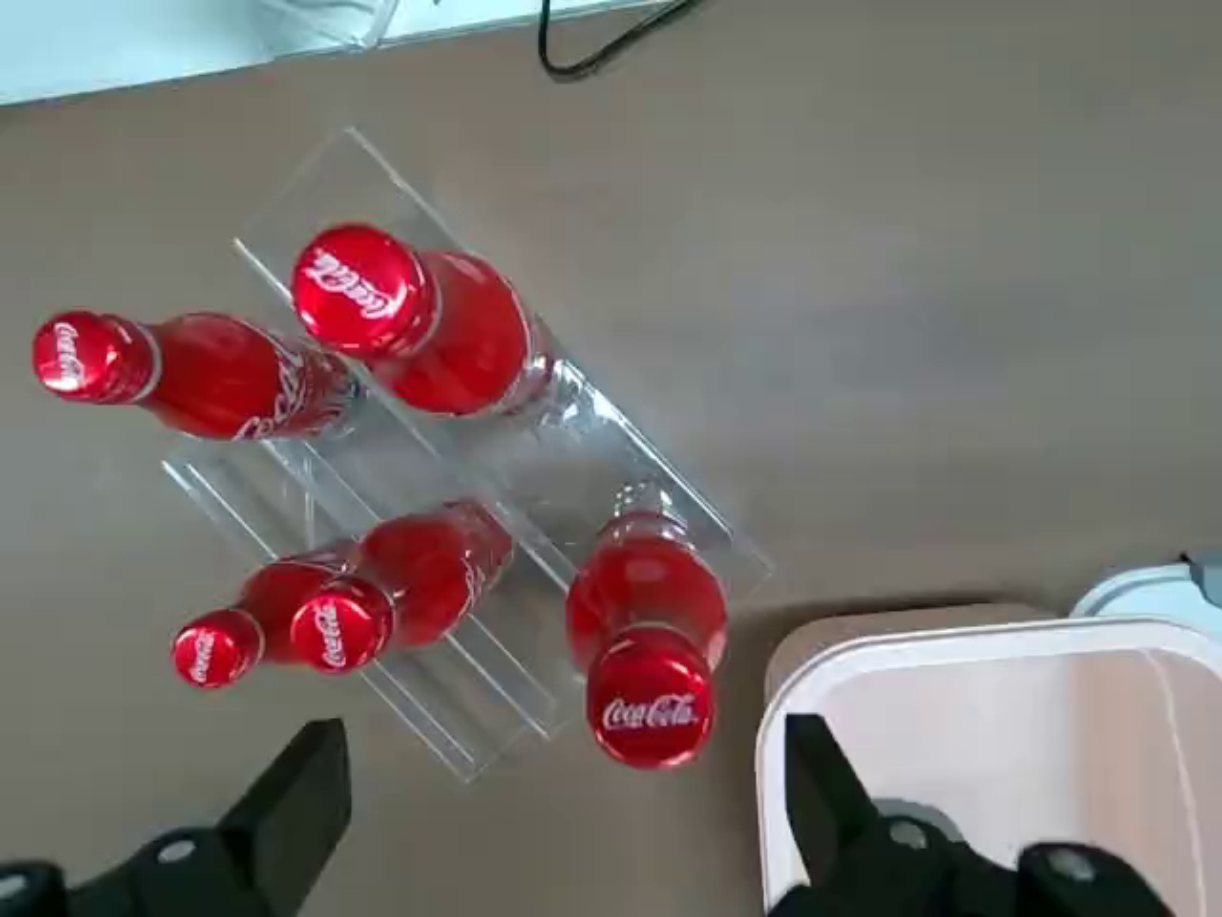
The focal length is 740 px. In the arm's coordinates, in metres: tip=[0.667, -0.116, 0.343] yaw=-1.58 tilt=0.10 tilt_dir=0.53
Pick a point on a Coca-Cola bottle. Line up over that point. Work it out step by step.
Coca-Cola bottle: pixel (646, 639)
Where the gripper would land: (575, 711)
Gap right in the image ≈ 0.015 m
Gap up in the image ≈ 0.014 m
Image right, in the arm's axes = (cos(yaw), sin(yaw)) = (cos(-1.58), sin(-1.58)) = (-0.009, -1.000)
Image up, in the arm's axes = (-sin(yaw), cos(yaw)) = (1.000, -0.009)
Move = gap right · image right + gap up · image up = 0.015 · (-0.009, -1.000) + 0.014 · (1.000, -0.009) = (0.014, -0.015) m
New position = tip + move = (0.667, -0.116) + (0.014, -0.015) = (0.681, -0.131) m
Length of the move = √(0.014² + (-0.015)²) = 0.021 m
Lined up before the move (within 0.02 m)? 0.021 ≥ 0.02, so no
